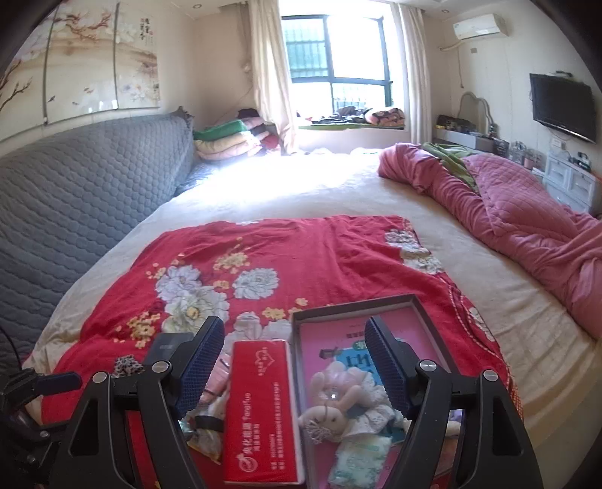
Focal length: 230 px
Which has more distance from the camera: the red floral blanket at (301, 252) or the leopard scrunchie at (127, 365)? the red floral blanket
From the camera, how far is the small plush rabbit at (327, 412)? 212 mm
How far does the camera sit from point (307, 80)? 2729 mm
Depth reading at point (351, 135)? 2588 mm
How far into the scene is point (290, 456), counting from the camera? 158 mm
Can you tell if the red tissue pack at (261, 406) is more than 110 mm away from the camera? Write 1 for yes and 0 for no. 1
